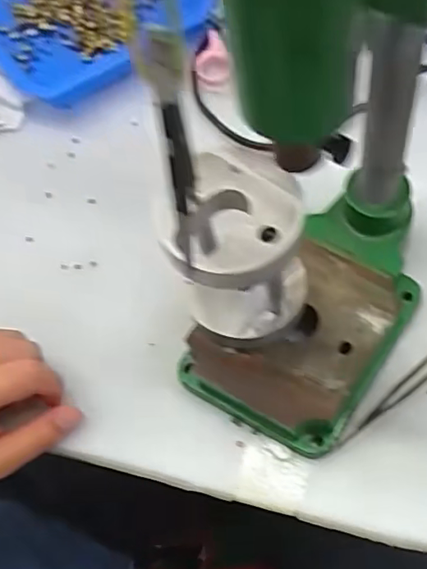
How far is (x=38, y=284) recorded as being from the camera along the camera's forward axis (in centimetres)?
43.5

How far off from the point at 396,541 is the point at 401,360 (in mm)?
125

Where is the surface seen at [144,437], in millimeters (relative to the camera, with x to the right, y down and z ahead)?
(-44, 102, 346)

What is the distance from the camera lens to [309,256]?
37.0 cm

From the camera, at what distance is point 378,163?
0.340 meters

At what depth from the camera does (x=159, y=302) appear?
1.314ft

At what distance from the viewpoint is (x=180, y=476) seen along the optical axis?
0.331 metres

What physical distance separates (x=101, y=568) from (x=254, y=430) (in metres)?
0.260

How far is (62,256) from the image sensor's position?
1.434 feet

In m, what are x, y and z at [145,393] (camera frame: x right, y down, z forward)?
(-0.044, 0.077, 0.364)

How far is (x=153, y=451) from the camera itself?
1.117 ft

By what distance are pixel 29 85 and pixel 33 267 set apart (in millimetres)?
156

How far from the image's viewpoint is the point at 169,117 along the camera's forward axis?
0.213 metres

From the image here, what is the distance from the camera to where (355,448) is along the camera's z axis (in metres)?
0.318

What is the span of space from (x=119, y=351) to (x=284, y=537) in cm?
43.6

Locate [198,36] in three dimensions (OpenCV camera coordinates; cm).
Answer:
(-0.1, -18.9, 52.8)
